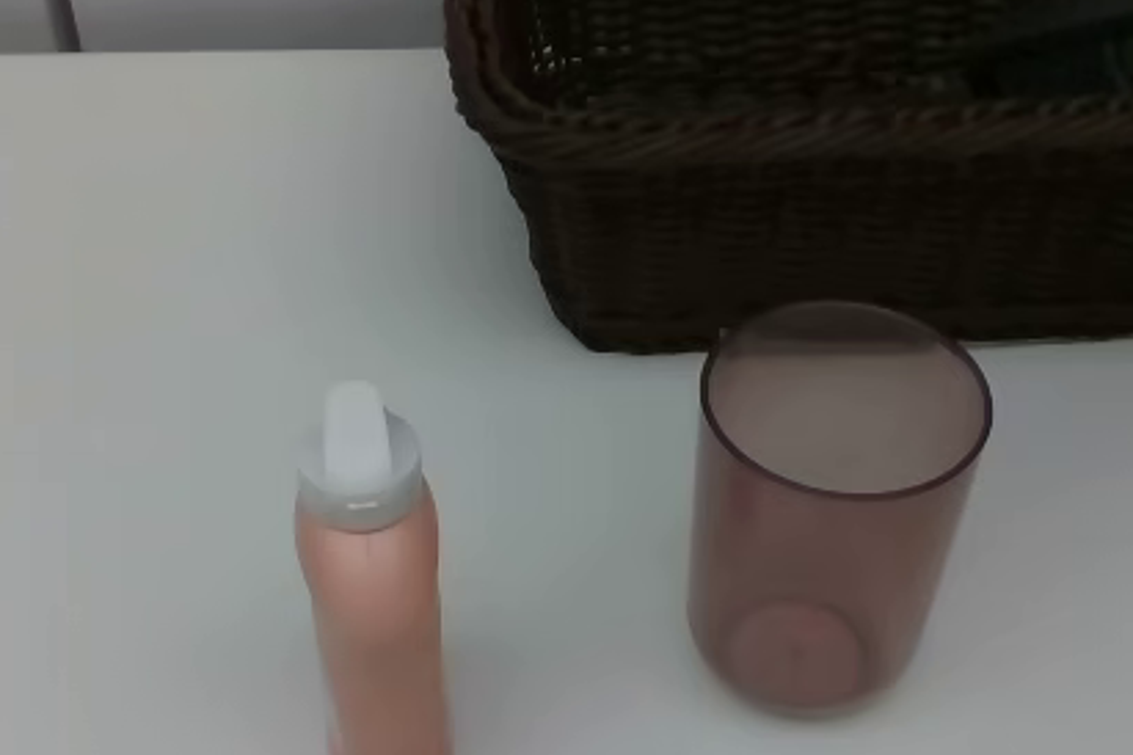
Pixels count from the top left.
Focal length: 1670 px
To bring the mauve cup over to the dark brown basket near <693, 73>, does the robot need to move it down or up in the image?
up
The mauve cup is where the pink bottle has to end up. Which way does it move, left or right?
right
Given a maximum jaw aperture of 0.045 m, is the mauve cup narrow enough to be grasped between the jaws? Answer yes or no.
No.
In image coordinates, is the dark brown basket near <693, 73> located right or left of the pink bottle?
right
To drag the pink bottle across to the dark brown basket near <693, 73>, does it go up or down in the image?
up
